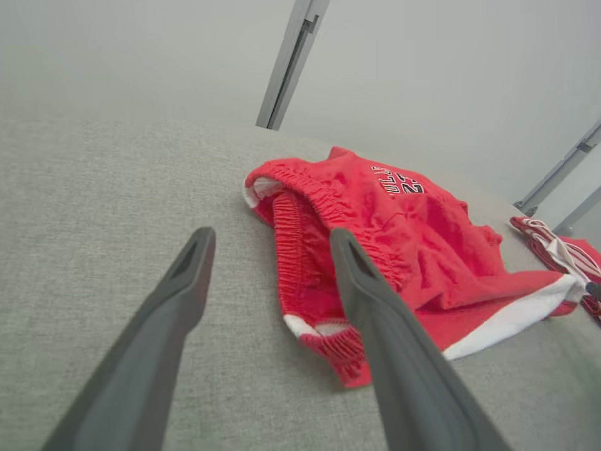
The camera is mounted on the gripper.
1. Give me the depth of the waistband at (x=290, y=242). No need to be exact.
About 207 millimetres.
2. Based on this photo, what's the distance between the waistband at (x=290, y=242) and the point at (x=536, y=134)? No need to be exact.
About 1146 millimetres.
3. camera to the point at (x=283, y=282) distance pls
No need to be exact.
About 196 millimetres.
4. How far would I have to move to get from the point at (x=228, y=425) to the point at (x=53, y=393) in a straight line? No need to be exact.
About 75 millimetres.
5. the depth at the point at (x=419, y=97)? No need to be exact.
About 800 millimetres.
